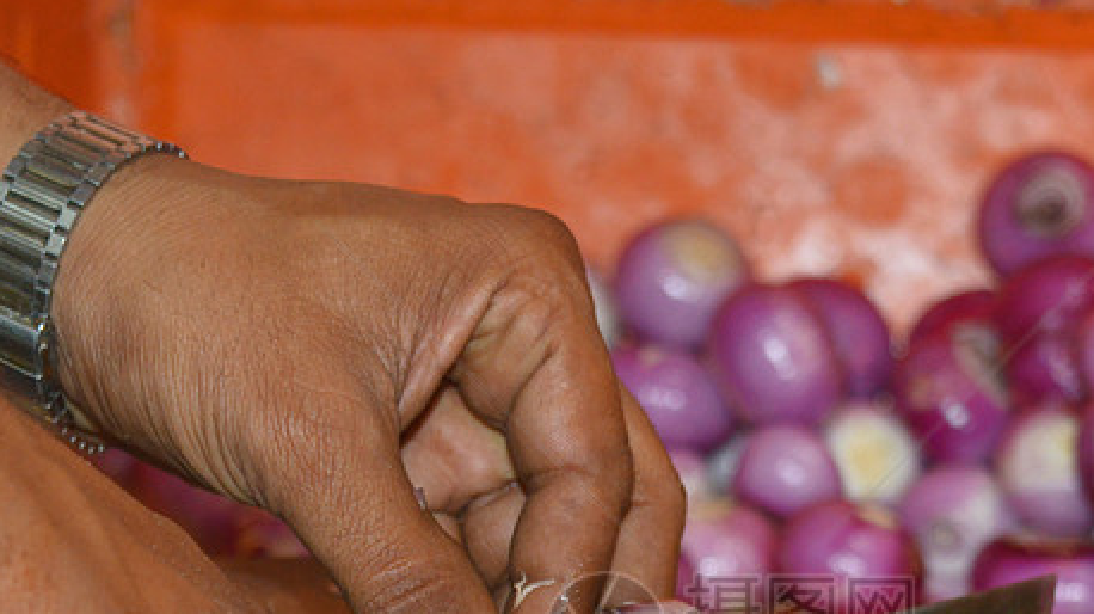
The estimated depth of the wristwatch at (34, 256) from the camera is fifty-six centimetres.
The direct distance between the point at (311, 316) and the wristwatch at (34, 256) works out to seven centimetres.
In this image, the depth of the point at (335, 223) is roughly fifty-five centimetres.
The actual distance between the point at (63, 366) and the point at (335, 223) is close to seven centimetres.
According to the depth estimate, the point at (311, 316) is fifty-four centimetres from the camera.
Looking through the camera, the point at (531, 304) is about fifty-seven centimetres away.
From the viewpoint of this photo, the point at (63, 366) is fifty-seven centimetres away.
